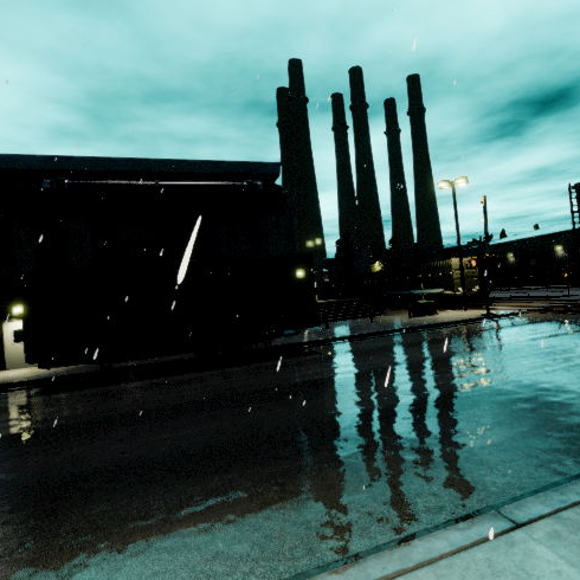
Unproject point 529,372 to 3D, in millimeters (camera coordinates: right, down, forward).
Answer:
(6804, 2343, 10164)

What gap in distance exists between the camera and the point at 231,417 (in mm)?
9404

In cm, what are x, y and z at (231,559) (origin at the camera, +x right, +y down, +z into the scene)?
(-61, 296, 434)

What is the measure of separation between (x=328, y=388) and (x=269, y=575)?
7066 millimetres

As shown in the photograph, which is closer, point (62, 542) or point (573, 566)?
point (573, 566)

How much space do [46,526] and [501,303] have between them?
3232 cm

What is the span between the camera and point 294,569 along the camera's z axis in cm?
403

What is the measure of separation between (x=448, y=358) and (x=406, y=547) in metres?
10.6

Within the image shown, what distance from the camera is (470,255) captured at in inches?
2777

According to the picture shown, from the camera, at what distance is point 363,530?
176 inches

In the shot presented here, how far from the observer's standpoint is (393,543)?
4.07 meters

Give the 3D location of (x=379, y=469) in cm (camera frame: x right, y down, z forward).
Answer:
(142, 279, 587)

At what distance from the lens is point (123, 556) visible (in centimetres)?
468

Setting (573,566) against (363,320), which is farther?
(363,320)

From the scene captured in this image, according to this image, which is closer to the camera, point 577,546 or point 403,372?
point 577,546

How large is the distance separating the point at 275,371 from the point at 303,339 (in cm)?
658

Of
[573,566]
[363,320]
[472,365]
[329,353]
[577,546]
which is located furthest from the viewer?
[363,320]

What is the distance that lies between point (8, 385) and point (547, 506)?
1871 centimetres

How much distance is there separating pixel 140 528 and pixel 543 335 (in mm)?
16556

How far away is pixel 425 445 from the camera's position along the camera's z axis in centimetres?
646

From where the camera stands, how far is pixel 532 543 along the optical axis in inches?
137

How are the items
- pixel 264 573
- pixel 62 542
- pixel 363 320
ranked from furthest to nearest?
pixel 363 320 > pixel 62 542 > pixel 264 573

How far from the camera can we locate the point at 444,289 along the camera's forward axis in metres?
30.8
